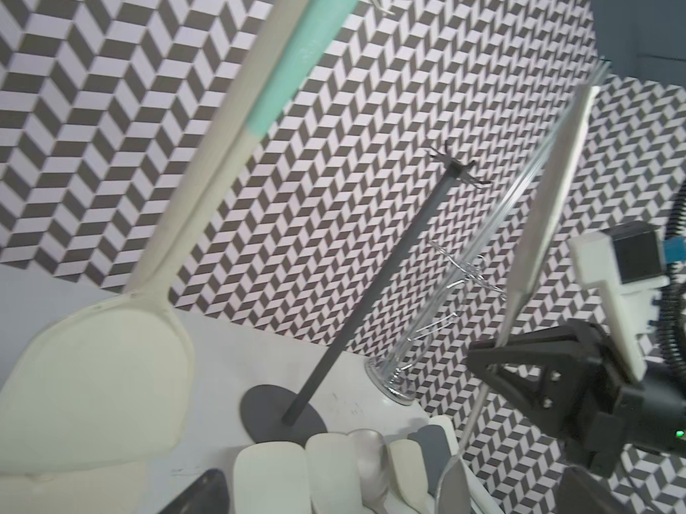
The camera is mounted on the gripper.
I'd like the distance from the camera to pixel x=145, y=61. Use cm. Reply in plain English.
Pixel x=145, y=61 lies at roughly 42.8 cm from the camera.
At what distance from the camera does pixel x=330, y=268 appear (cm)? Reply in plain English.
The range from the camera to pixel x=330, y=268 is 71.2 cm.
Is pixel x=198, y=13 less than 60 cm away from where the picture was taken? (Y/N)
Y.
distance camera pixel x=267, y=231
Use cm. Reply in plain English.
Seen from the camera, pixel x=267, y=231 lies at a depth of 60.1 cm.
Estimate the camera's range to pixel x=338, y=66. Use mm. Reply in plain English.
Seen from the camera, pixel x=338, y=66 lies at a depth of 537 mm.
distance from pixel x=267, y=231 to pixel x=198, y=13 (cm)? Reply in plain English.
Pixel x=267, y=231 and pixel x=198, y=13 sit about 28.2 cm from each other.
